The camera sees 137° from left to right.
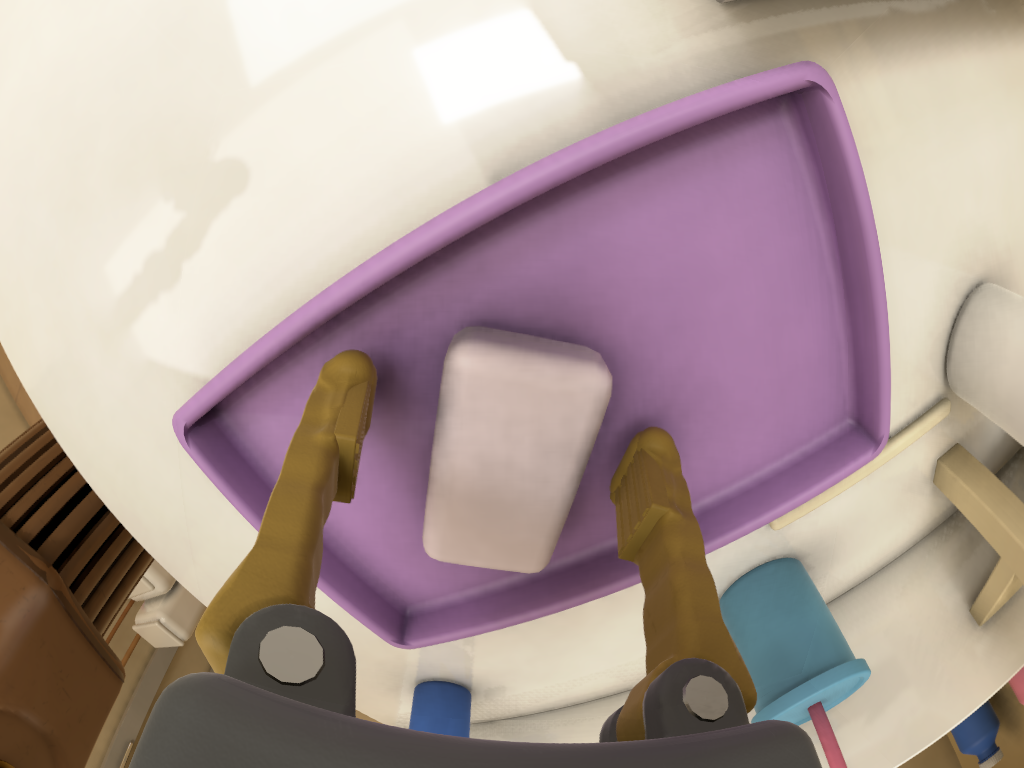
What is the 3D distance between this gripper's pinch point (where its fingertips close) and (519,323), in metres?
0.034

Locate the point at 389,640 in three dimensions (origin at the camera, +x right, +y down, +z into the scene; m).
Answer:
(-0.061, 0.129, 0.182)

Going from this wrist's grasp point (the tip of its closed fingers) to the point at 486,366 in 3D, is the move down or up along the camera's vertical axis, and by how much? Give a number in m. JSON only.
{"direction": "up", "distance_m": 0.019}

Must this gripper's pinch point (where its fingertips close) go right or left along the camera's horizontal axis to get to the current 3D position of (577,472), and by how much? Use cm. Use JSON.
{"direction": "right", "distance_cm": 2.4}

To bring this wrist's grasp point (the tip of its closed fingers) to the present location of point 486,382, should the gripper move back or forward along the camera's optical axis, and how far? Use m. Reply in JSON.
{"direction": "back", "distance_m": 0.020}

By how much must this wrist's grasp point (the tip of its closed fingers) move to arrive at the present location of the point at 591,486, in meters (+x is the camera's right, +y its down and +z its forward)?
(0.035, 0.026, 0.030)

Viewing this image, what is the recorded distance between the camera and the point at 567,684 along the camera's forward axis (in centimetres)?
26.3

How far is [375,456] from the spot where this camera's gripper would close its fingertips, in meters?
0.056

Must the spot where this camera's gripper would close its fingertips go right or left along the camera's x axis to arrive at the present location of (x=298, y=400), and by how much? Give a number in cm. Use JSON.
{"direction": "left", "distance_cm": 7.7}

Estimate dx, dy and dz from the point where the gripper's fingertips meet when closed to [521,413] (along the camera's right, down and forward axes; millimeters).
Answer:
(6, -6, -15)

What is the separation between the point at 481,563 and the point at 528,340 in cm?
8.4

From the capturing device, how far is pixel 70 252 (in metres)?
0.120

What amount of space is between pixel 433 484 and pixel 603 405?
60mm

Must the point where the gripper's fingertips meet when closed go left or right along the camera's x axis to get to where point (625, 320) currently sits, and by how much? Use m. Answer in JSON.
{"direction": "right", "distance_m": 0.040}

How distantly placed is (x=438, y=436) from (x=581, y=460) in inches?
1.73

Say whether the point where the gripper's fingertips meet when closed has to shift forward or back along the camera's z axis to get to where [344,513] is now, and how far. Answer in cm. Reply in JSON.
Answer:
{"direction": "forward", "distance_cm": 3.7}

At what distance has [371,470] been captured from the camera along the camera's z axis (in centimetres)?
16.1

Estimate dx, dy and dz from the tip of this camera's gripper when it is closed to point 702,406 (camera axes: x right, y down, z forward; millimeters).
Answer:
(74, -6, 14)

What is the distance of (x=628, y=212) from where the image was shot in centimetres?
12.0

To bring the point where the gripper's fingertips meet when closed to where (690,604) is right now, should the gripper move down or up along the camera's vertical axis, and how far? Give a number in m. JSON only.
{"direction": "down", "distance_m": 0.031}
